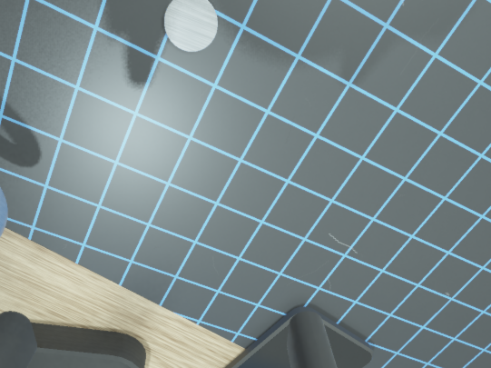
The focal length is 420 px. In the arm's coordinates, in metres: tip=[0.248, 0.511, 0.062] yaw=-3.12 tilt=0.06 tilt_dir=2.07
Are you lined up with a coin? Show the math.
Coin: at (191, 23)
Going straight down, the gripper lands at: (182, 158)
Gap right in the picture ≈ 0.006 m
Gap up in the picture ≈ 0.064 m
Picture right, in the arm's axes = (cos(yaw), sin(yaw)) = (cos(-3.12), sin(-3.12)) = (-1.000, -0.022)
Picture up, in the arm's axes = (-sin(yaw), cos(yaw)) = (0.022, -1.000)
Move = gap right × picture right + gap up × picture up = 0.006 × (-1.000, -0.022) + 0.064 × (0.022, -1.000) = (-0.005, -0.064) m
Goal = tip + move = (0.248, 0.511) + (-0.005, -0.064) = (0.243, 0.447) m
Length of the move = √((-0.005)² + (-0.064)²) = 0.064 m
Lined up (within 0.02 m)? 0.064 ≥ 0.02, so no
